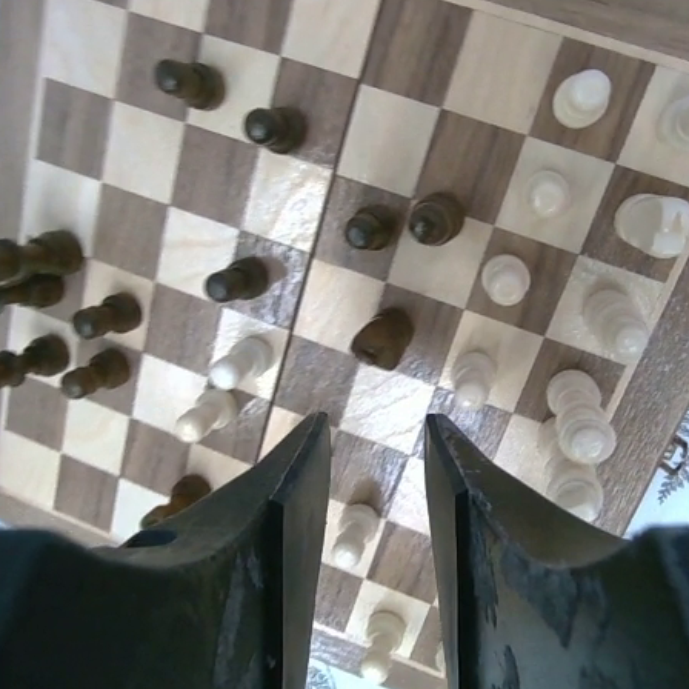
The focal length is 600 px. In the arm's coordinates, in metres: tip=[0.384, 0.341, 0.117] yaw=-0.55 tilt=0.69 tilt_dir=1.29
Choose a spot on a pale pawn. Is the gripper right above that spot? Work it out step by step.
Pale pawn: pixel (248, 360)
Going straight down, the gripper lands at: (421, 362)
Error right in the image ≈ -0.061 m
Error up in the image ≈ 0.002 m
Image right, in the arm's axes = (cos(yaw), sin(yaw)) = (cos(-0.55), sin(-0.55)) = (0.853, -0.523)
Image up, in the arm's axes = (-sin(yaw), cos(yaw)) = (0.523, 0.853)
Move = error right · image right + error up · image up = -0.061 · (0.853, -0.523) + 0.002 · (0.523, 0.853) = (-0.051, 0.034) m
New position = tip + move = (0.384, 0.341) + (-0.051, 0.034) = (0.333, 0.375) m
Distance to move = √((-0.051)² + 0.034²) = 0.061 m
Lined up (within 0.02 m)? 0.061 ≥ 0.02, so no
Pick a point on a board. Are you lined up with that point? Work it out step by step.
Board: pixel (423, 80)
Going straight down, the gripper lands at: (421, 362)
Error right in the image ≈ 0.001 m
Error up in the image ≈ 0.097 m
Image right, in the arm's axes = (cos(yaw), sin(yaw)) = (cos(-0.55), sin(-0.55)) = (0.853, -0.523)
Image up, in the arm's axes = (-sin(yaw), cos(yaw)) = (0.523, 0.853)
Move = error right · image right + error up · image up = 0.001 · (0.853, -0.523) + 0.097 · (0.523, 0.853) = (0.052, 0.082) m
New position = tip + move = (0.384, 0.341) + (0.052, 0.082) = (0.436, 0.423) m
Distance to move = √(0.052² + 0.082²) = 0.097 m
Lined up (within 0.02 m)? 0.097 ≥ 0.02, so no
